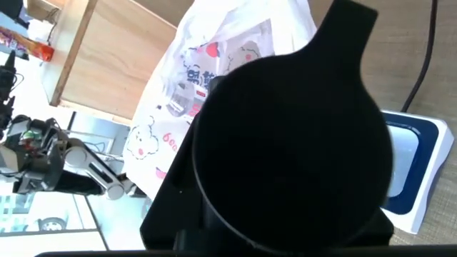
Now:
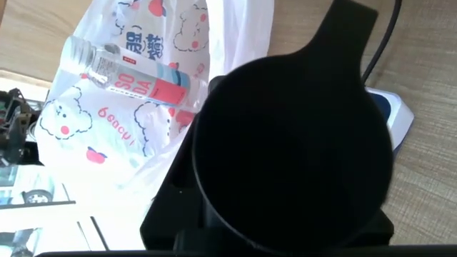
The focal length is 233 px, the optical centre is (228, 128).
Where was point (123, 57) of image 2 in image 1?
[197, 91]
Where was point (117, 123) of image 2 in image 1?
[176, 147]
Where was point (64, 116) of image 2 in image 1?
[140, 140]
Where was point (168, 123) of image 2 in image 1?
hidden
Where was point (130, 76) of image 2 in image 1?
[199, 105]
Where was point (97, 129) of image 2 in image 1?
[162, 152]
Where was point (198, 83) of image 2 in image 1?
hidden
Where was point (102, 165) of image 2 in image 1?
hidden
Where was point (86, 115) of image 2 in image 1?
[154, 139]
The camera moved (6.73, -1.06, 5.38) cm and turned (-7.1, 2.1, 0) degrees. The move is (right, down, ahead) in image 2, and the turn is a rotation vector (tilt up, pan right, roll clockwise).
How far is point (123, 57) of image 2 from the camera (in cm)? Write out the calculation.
In image 1: (197, 91)
Lens distortion: small
With the camera's turn undone = (197, 91) rotated by (7.1, -2.1, 0) degrees = (187, 60)
Parallax in x = 187 - 123 = 64 px
Pixels from centre = 187 - 228 = -41 px
Depth = (focal length * move right - pixels from centre * move ahead) / parallax = (233 * 6.73 - (-41) * 5.38) / 64 = (1568.09 - (-220.58)) / 64 = 1788.67 / 64 = 27.9 cm
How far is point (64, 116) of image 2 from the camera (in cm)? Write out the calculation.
In image 1: (140, 140)
Lens distortion: small
With the camera's turn undone = (140, 140) rotated by (7.1, -2.1, 0) degrees = (130, 111)
Parallax in x = 130 - 64 = 66 px
Pixels from centre = 130 - 228 = -98 px
Depth = (focal length * move right - pixels from centre * move ahead) / parallax = (233 * 6.73 - (-98) * 5.38) / 66 = (1568.09 - (-527.24)) / 66 = 2095.33 / 66 = 31.7 cm
